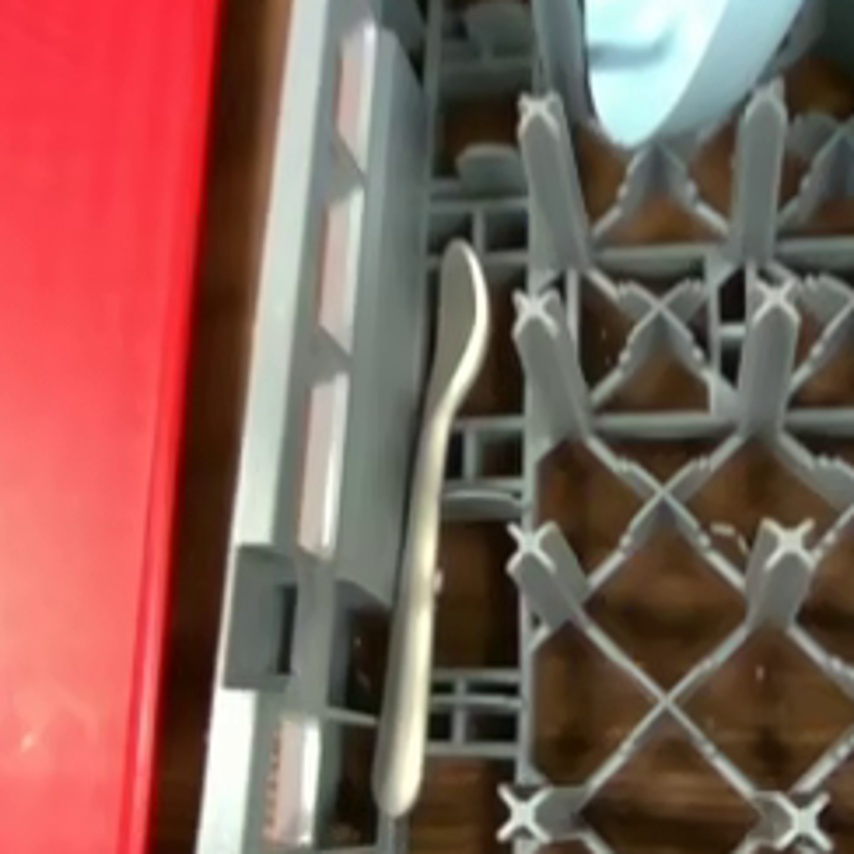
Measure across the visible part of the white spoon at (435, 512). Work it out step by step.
Real span ≈ 15.5 cm
Endpoints: (392, 820), (473, 248)
Span in pixels = √((473 - 392)² + (820 - 248)²) = 578 px
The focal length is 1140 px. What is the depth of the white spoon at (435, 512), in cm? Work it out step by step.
Distance = focal length × real span / span in pixels = 1140 × 15.5 / 578 = 30.6 cm
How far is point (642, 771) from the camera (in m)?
0.299
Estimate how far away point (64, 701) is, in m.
0.332
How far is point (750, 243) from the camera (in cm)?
31.5
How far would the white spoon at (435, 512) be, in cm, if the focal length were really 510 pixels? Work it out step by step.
Distance = focal length × real span / span in pixels = 510 × 15.5 / 578 = 13.7 cm
